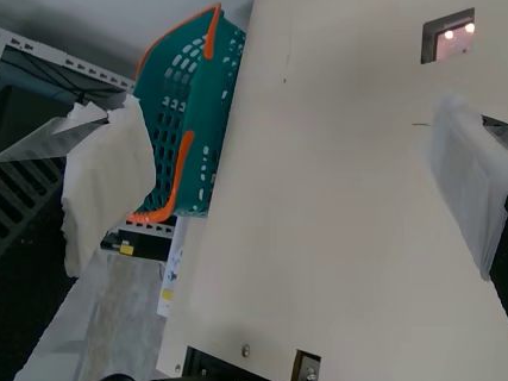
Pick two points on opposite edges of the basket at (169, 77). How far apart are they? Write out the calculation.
Actual span ≈ 37.7 cm
Edge pixels: (155, 221), (200, 12)
Span in pixels = √((200 − 155)² + (221 − 12)²) = 214 px
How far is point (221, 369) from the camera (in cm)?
58.4
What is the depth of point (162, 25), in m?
1.132
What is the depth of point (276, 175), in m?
0.620
